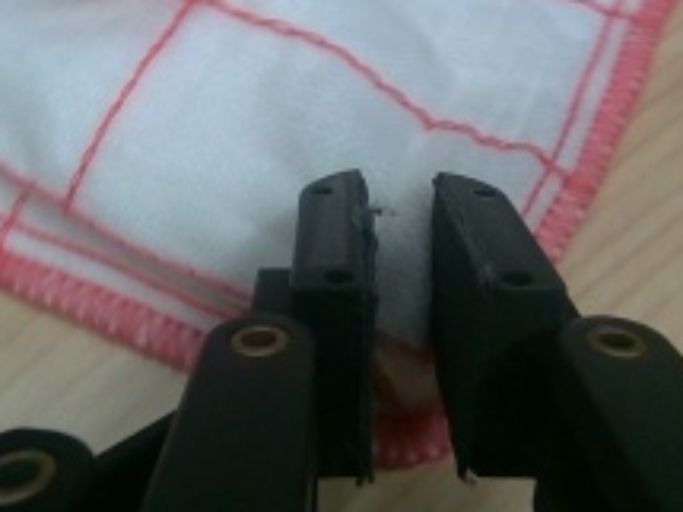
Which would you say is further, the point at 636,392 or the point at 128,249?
the point at 128,249

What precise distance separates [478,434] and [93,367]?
0.067m

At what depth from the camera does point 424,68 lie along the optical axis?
129mm

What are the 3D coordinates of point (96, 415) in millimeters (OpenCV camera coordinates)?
(-39, 25, 112)

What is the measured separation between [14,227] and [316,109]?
53 mm

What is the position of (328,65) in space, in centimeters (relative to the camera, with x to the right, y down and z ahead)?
(-0.2, -3.5, 12.4)

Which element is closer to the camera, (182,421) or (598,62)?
(182,421)

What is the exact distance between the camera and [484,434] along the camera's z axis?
0.259ft

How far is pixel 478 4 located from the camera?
0.464 ft

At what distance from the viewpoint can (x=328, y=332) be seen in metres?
0.077

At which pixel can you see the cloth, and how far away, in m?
[217, 100], 0.119 m

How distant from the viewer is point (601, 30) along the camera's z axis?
145 millimetres

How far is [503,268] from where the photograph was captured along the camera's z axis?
7.7 centimetres

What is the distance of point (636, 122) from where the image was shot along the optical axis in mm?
136

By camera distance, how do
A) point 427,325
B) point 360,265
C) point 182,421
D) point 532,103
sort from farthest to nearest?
point 532,103, point 427,325, point 360,265, point 182,421

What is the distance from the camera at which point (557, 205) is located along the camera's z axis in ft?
0.420

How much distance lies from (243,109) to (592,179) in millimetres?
67
